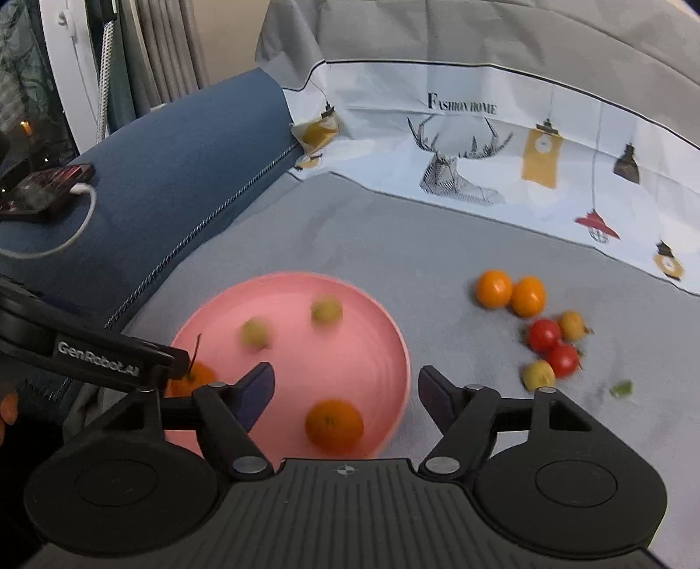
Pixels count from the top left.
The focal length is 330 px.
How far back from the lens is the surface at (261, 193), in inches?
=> around 17.9 in
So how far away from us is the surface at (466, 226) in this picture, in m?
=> around 0.380 m
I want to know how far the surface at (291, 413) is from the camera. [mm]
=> around 233 mm
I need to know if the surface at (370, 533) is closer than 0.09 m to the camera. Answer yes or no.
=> yes
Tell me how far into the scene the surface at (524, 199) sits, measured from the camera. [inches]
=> around 16.1 in
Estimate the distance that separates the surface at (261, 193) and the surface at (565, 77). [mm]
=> around 518 mm
